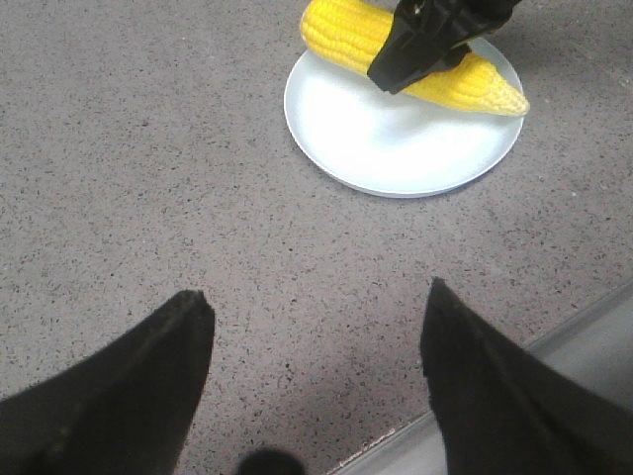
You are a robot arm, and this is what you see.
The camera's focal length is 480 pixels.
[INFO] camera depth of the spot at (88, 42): 0.462 meters.
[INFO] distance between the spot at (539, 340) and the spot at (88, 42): 0.457 meters.
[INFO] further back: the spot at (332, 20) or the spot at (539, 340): The spot at (332, 20).
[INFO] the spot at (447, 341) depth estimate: 0.104 meters.
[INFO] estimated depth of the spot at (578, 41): 0.422 meters.
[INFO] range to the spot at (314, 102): 0.397 meters.
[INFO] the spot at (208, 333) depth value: 0.114 meters.
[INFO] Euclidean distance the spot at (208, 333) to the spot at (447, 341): 0.054 meters.
